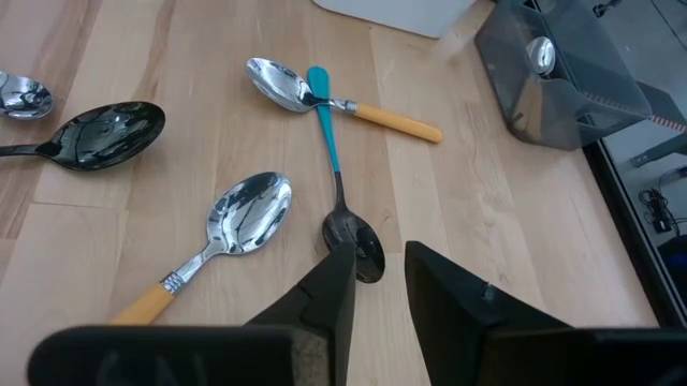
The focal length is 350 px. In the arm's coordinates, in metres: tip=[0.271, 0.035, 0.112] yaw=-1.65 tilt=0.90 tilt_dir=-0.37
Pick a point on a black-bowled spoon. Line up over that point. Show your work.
Black-bowled spoon: pixel (105, 135)
Going straight down, the gripper lands at: (290, 316)
Offset right in the picture ≈ -0.121 m
Offset up in the picture ≈ 0.089 m
Picture right, in the arm's axes = (cos(yaw), sin(yaw)) = (cos(-1.65), sin(-1.65)) = (-0.079, -0.997)
Picture up, in the arm's axes = (-sin(yaw), cos(yaw)) = (0.997, -0.079)
Move = offset right × picture right + offset up × picture up = -0.121 × (-0.079, -0.997) + 0.089 × (0.997, -0.079) = (0.098, 0.114) m
Target = tip + move = (0.271, 0.035) + (0.098, 0.114) = (0.369, 0.149) m
Distance to move = √(0.098² + 0.114²) = 0.150 m
Lined up to begin with (within 0.02 m)? 0.150 ≥ 0.02, so no
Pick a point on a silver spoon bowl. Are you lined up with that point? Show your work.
Silver spoon bowl: pixel (25, 94)
Going straight down, the gripper lands at: (290, 316)
Offset right in the picture ≈ -0.168 m
Offset up in the picture ≈ 0.108 m
Picture right, in the arm's axes = (cos(yaw), sin(yaw)) = (cos(-1.65), sin(-1.65)) = (-0.079, -0.997)
Picture up, in the arm's axes = (-sin(yaw), cos(yaw)) = (0.997, -0.079)
Move = offset right × picture right + offset up × picture up = -0.168 × (-0.079, -0.997) + 0.108 × (0.997, -0.079) = (0.121, 0.159) m
Target = tip + move = (0.271, 0.035) + (0.121, 0.159) = (0.392, 0.194) m
Distance to move = √(0.121² + 0.159²) = 0.200 m
Lined up (within 0.02 m)? 0.200 ≥ 0.02, so no
